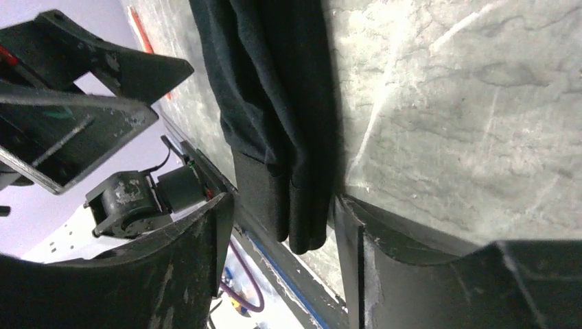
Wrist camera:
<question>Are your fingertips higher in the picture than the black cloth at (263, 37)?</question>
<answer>No.</answer>
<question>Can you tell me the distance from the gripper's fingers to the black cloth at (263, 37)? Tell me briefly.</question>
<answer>76 millimetres, roughly.</answer>
